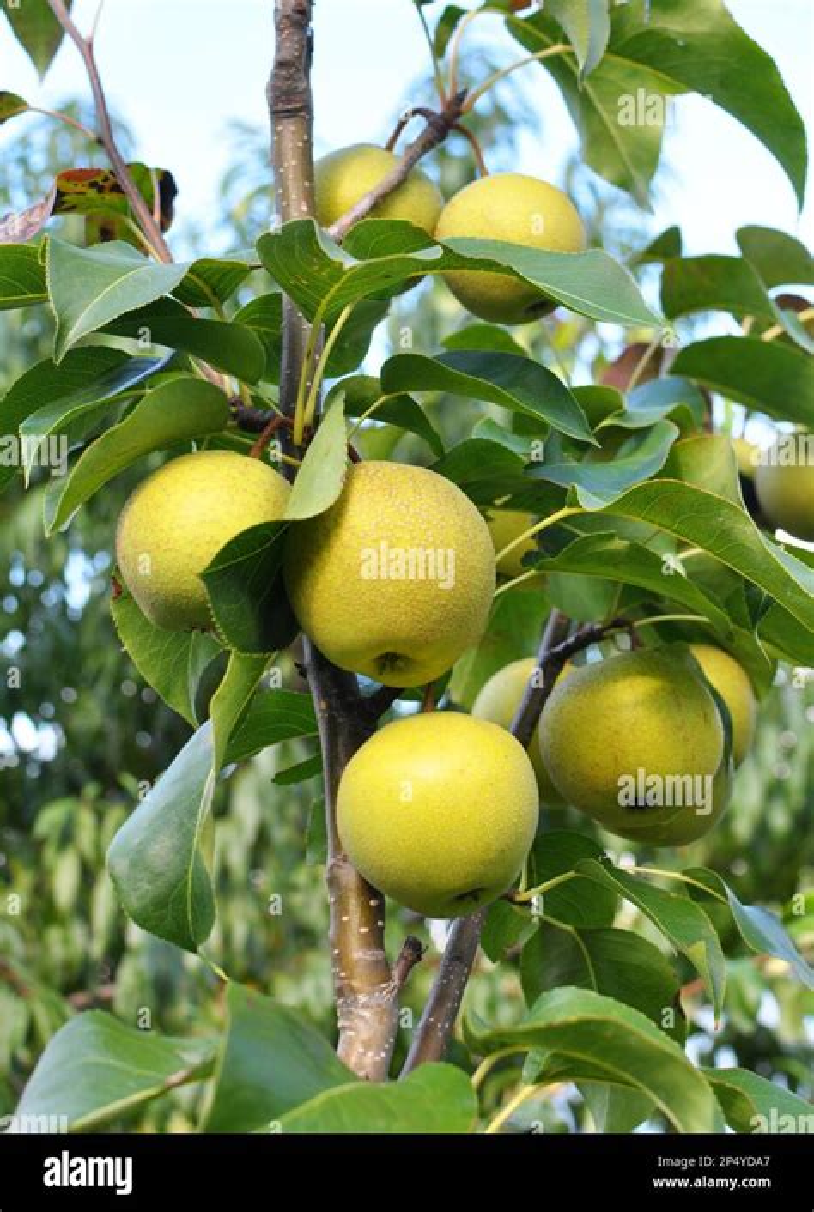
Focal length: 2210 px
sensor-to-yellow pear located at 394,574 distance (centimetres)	75.1
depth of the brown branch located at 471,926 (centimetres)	88.7
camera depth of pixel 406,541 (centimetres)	74.9
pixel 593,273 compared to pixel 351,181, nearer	pixel 593,273
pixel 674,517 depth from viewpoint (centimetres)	79.7
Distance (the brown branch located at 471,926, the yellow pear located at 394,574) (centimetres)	19.7
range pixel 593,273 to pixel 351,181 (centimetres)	19.9
